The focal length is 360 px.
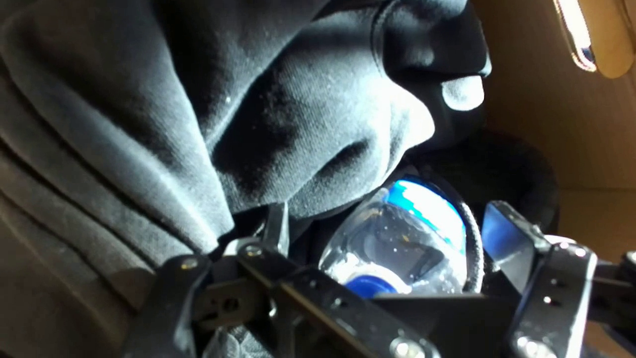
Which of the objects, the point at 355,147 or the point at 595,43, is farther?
the point at 595,43

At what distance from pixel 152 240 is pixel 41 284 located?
45 millimetres

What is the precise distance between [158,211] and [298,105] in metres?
0.070

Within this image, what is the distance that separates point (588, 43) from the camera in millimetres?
238

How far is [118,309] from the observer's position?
11.3 cm

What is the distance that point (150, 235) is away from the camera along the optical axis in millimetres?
114

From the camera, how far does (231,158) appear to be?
5.89 inches

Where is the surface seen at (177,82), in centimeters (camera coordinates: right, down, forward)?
(-4.4, -3.0, 11.2)

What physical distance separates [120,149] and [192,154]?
0.80 inches

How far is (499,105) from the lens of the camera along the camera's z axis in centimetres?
31.6

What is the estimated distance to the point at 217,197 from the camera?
0.427ft

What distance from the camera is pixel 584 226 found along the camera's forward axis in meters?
0.269

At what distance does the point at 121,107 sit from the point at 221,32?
1.46 inches

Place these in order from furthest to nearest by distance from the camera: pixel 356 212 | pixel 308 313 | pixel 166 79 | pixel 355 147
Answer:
pixel 356 212 > pixel 355 147 > pixel 166 79 > pixel 308 313

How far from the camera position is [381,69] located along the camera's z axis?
0.182 m

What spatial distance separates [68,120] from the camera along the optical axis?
103mm

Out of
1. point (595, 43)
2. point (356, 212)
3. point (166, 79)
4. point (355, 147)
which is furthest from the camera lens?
point (595, 43)

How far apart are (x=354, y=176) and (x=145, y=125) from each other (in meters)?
0.098

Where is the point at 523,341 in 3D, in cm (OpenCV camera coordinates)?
(4.0, 3.2, 7.2)

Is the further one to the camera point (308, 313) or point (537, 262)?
point (537, 262)

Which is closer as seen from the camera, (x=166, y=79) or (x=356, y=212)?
(x=166, y=79)

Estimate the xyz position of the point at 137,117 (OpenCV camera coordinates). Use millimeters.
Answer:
(-53, -18, 107)

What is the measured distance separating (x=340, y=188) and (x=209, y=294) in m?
0.089
